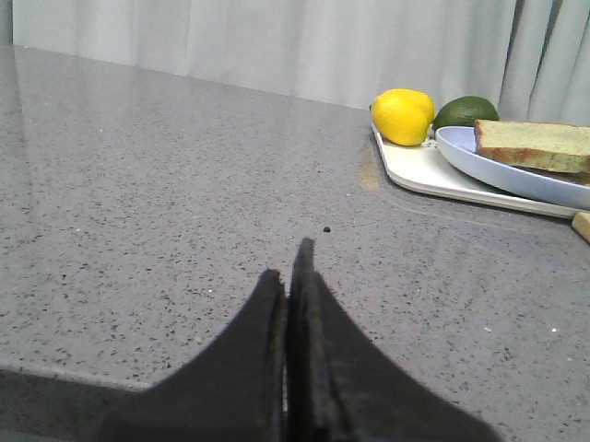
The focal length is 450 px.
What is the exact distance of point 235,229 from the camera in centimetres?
32.0

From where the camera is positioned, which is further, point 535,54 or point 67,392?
point 535,54

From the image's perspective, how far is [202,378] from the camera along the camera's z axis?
0.07 metres

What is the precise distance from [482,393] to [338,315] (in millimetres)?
158

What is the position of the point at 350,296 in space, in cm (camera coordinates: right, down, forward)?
(3.3, 5.7, 26.8)

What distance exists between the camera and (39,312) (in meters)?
0.22

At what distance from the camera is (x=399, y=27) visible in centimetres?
71.6

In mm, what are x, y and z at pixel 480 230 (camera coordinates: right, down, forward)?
(158, 26, 388)

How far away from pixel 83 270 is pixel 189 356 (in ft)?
0.29

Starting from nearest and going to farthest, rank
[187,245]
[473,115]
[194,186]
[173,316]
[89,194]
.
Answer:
[173,316]
[187,245]
[89,194]
[194,186]
[473,115]

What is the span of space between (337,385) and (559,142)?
0.50m

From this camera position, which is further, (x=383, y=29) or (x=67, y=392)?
(x=383, y=29)

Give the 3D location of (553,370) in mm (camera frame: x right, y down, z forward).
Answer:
(135, 89, 239)

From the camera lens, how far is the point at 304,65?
74.8 cm

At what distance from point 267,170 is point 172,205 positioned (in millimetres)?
121

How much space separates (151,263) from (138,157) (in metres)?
0.18

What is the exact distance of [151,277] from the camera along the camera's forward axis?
0.833 feet

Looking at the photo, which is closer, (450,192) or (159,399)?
(159,399)

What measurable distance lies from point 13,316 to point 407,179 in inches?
13.29

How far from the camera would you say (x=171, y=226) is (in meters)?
0.31

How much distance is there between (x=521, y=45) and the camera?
2.318 feet

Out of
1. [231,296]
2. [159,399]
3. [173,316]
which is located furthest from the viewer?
[231,296]

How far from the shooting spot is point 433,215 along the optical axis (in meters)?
0.40
